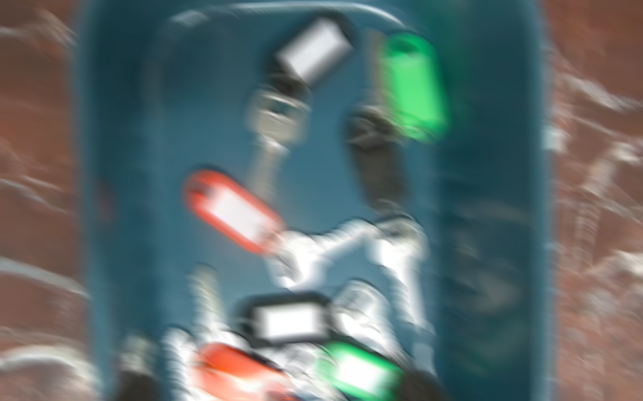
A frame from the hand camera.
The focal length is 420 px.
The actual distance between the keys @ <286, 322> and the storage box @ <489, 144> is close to 12.1 centimetres.
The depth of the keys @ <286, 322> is 21.5 centimetres.
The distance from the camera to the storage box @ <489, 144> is 19.0 centimetres.
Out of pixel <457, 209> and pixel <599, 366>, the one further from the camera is pixel <599, 366>.
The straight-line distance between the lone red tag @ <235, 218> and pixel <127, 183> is 5.5 centimetres.
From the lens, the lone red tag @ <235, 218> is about 20.0 centimetres away.
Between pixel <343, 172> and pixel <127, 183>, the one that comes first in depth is pixel <127, 183>.
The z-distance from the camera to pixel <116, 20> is 13.4 centimetres.
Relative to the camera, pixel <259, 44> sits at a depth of 19.3 centimetres.
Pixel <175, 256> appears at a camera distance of 19.7 centimetres.
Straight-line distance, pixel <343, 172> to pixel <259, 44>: 7.2 centimetres.
